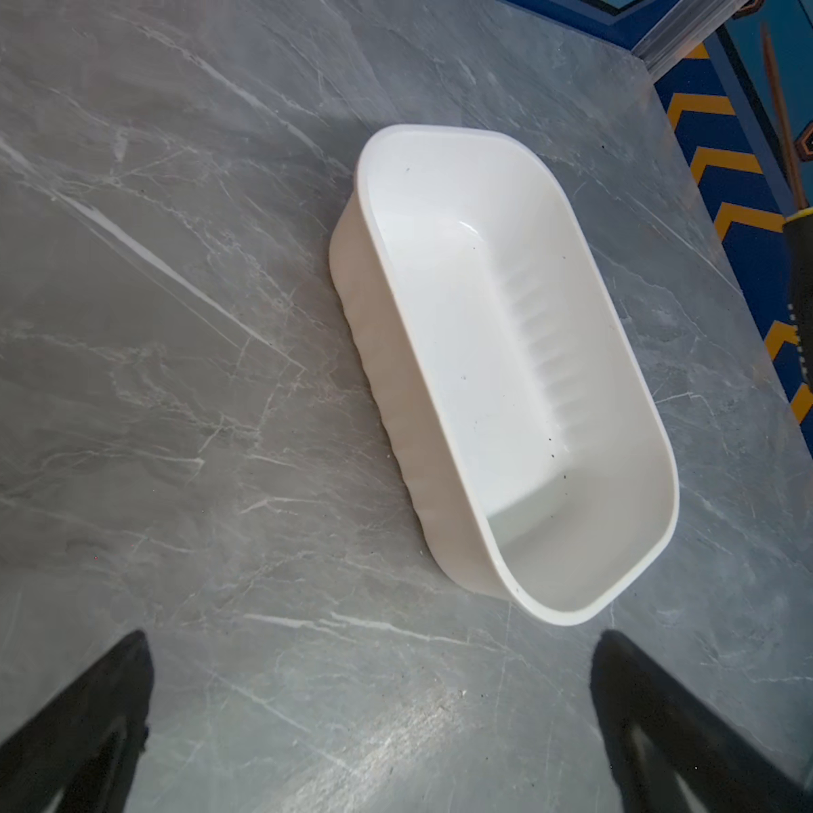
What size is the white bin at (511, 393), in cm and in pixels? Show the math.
Actual size ≈ 24.3 cm
Opposite edges: (413, 125), (593, 615)
Size in the image = √((593 - 413)² + (615 - 125)²) = 522 px
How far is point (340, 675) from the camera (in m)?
0.21
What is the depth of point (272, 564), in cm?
20.8
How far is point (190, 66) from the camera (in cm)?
25.7
